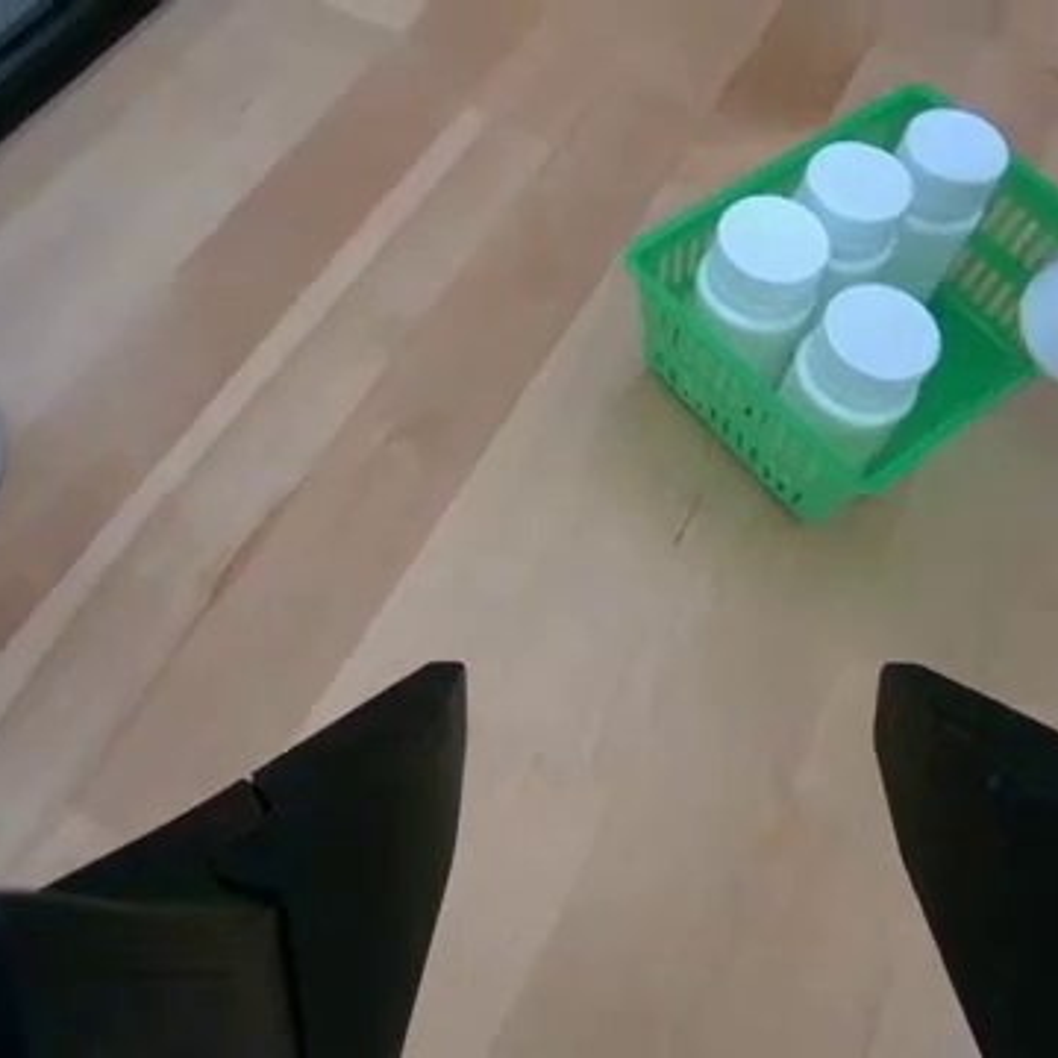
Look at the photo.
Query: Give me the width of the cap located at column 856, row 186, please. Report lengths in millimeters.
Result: It measures about 33 mm.
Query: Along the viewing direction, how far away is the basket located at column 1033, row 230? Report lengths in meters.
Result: About 0.350 m from the camera.
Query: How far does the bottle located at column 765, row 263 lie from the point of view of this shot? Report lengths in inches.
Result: 11.5 in.
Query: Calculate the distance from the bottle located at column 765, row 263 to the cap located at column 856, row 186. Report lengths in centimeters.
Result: Around 4.9 cm, point to point.
